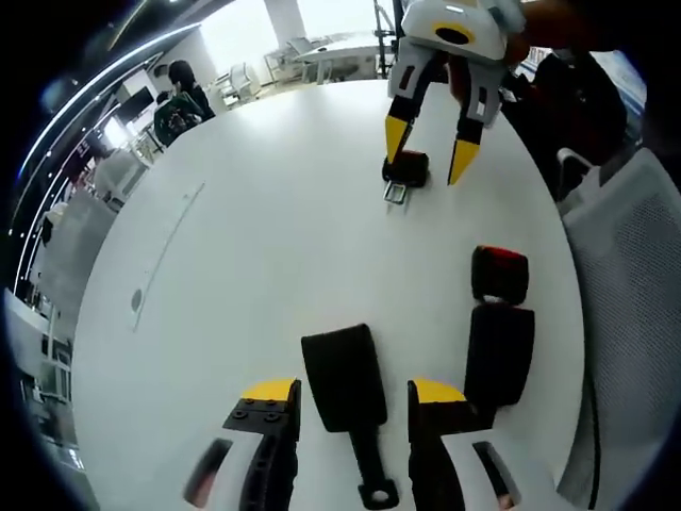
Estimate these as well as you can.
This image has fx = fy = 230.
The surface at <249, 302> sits 200 millimetres from the camera.
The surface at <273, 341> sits 181 millimetres from the camera.
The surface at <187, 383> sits 170 millimetres from the camera.
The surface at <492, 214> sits 205 millimetres from the camera.
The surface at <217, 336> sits 189 millimetres from the camera.
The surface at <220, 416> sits 153 millimetres from the camera.
